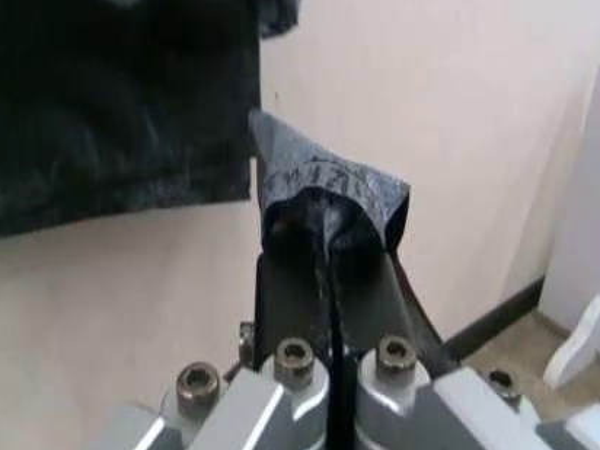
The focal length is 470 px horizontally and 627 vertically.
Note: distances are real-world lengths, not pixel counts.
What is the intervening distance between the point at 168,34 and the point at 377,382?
30.7 centimetres

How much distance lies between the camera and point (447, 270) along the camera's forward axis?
0.809m

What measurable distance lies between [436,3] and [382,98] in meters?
0.112

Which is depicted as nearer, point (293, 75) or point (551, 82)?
point (293, 75)

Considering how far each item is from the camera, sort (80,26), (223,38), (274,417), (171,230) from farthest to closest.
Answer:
(171,230), (223,38), (80,26), (274,417)

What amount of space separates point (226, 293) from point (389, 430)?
1.489ft

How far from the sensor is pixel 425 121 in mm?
652

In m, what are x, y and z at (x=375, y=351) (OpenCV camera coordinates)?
(0.015, 0.019, 0.094)

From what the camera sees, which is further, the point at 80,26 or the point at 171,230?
the point at 171,230

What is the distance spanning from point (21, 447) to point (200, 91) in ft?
1.003

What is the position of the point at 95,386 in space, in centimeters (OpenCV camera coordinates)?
(-20.5, 12.1, 45.7)

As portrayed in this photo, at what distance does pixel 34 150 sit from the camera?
1.023 feet

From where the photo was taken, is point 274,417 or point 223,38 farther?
point 223,38

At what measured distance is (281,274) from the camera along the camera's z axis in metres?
0.112

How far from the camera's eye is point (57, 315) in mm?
411

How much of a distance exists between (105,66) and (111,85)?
0.011 metres

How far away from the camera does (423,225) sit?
28.57 inches

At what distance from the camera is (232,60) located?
1.252 ft

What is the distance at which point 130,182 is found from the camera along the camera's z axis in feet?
1.185

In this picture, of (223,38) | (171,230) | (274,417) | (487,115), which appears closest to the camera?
(274,417)

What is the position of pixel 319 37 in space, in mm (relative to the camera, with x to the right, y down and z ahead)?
(20, -148, 502)

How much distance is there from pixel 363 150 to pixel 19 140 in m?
0.397

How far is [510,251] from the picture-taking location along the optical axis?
930 mm
